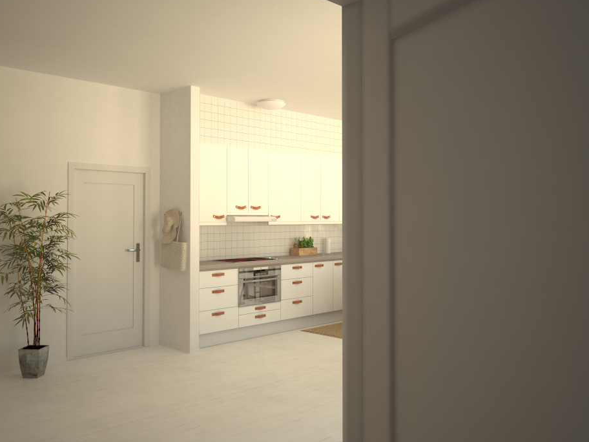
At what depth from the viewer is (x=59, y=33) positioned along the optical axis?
4.44 meters

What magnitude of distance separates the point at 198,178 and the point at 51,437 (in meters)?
3.14

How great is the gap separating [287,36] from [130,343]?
3838mm

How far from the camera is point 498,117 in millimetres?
920

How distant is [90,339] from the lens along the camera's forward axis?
6.08 metres

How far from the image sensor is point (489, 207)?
94 cm

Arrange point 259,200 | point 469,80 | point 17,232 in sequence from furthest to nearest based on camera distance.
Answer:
1. point 259,200
2. point 17,232
3. point 469,80

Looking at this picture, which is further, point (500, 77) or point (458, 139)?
point (458, 139)

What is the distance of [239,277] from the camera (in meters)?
6.74

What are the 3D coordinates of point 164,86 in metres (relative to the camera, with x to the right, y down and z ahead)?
(-1.43, -1.47, 6.26)

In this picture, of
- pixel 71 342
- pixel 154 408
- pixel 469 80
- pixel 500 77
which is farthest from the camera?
pixel 71 342

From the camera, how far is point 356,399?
1.34 metres

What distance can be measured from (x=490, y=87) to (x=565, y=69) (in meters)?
0.15

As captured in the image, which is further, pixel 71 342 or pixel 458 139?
pixel 71 342

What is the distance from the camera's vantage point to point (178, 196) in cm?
636

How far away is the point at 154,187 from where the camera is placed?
6.58 metres

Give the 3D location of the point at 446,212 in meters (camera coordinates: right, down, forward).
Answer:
(0.28, -0.01, 1.04)

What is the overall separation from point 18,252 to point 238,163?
9.07 feet

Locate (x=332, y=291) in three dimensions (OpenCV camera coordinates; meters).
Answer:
(0.52, 0.97, 7.95)

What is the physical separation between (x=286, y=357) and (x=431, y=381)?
5.07 meters

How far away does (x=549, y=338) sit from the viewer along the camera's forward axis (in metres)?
0.83

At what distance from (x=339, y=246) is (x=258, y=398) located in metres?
4.47

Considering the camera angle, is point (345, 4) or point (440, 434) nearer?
point (440, 434)
